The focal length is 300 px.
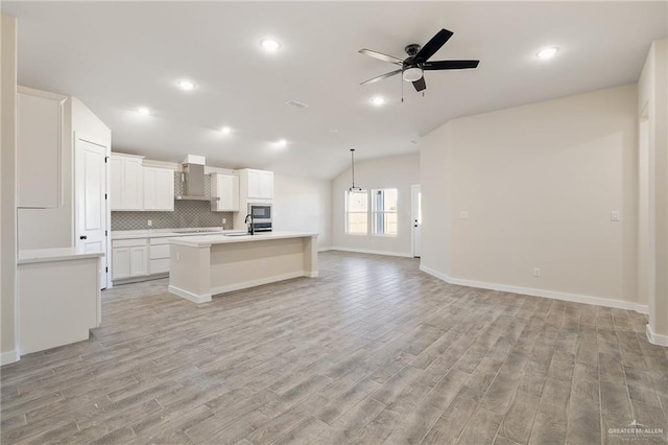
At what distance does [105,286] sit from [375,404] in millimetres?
5204

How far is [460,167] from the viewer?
541 centimetres

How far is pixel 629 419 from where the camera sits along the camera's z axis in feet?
6.20

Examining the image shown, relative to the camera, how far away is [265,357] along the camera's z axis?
2.68 m

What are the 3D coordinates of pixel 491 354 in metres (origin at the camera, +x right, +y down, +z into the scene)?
(1.43, 1.20, 2.74)

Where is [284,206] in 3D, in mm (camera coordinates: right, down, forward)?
(-1566, -511, 9500)

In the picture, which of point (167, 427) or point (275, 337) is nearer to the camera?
point (167, 427)

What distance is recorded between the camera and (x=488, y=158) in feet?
16.7

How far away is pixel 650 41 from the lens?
3.00 metres

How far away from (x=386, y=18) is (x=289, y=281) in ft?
14.4

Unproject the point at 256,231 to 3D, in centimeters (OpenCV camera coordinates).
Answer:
(-160, 18, 619)

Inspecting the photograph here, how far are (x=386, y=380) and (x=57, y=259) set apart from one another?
3.23 meters

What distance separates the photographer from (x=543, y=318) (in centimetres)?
370

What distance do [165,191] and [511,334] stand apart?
6720 millimetres

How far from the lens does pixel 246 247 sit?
17.0 ft

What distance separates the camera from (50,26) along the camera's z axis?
270 cm

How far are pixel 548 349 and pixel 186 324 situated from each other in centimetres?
381

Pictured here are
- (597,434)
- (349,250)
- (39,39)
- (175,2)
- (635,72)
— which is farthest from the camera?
(349,250)

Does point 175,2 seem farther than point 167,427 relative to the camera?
Yes

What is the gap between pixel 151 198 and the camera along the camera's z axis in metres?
6.30

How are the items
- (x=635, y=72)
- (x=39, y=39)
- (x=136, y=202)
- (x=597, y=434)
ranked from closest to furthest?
(x=597, y=434) → (x=39, y=39) → (x=635, y=72) → (x=136, y=202)

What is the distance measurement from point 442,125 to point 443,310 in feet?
11.6

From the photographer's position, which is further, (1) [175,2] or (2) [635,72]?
(2) [635,72]
